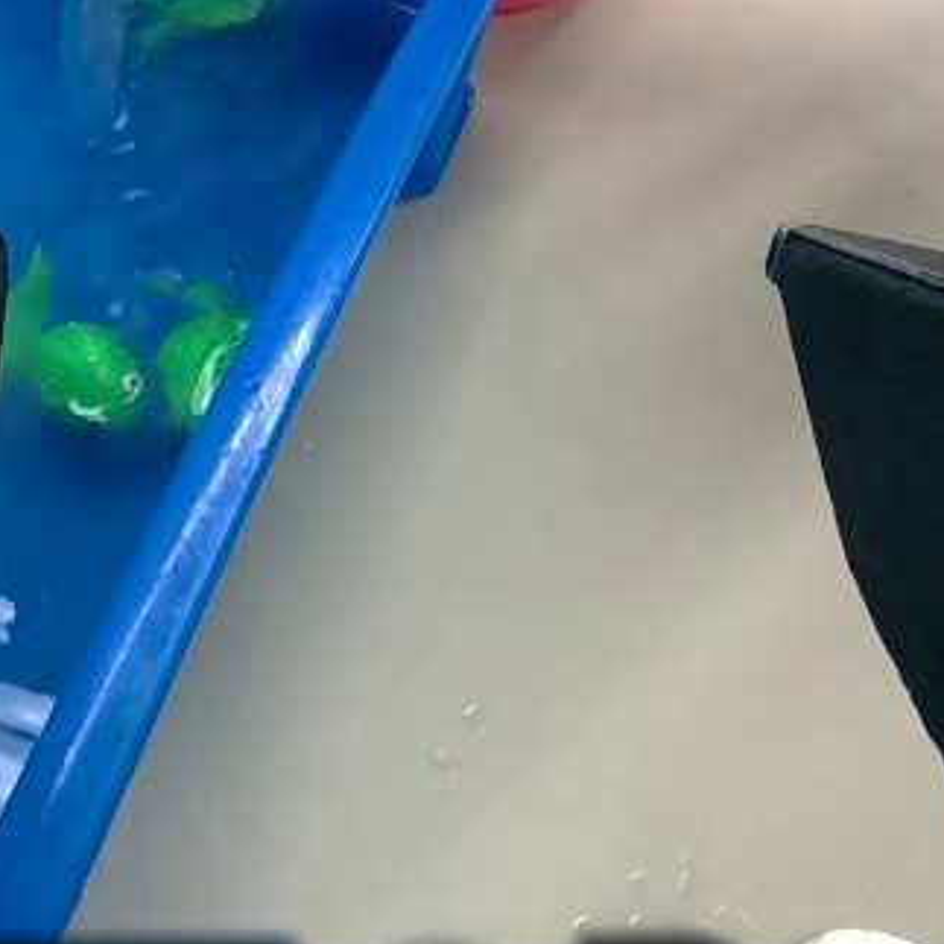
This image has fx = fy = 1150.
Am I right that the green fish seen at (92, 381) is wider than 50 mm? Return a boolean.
false
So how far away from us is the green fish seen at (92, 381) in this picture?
204 mm
